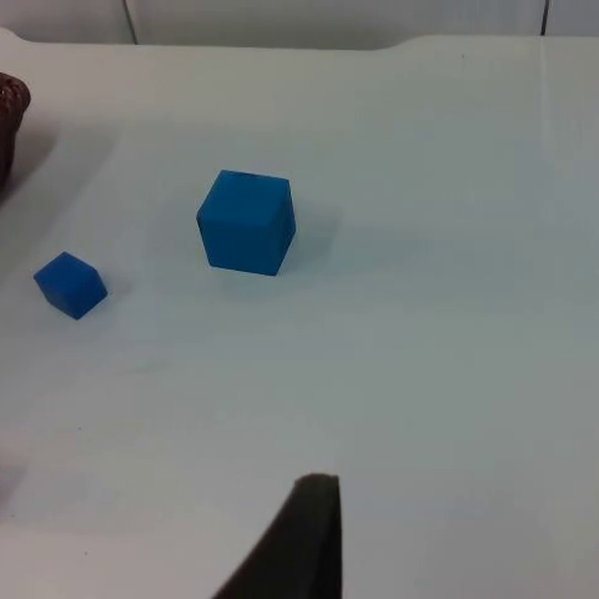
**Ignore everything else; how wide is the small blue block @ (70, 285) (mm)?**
I'd say 37 millimeters.

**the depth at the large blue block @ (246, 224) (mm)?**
496 millimeters from the camera.

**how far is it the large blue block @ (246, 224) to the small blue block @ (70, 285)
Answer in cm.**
I get 12.0 centimeters.

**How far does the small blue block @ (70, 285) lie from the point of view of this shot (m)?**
Its depth is about 0.496 meters.

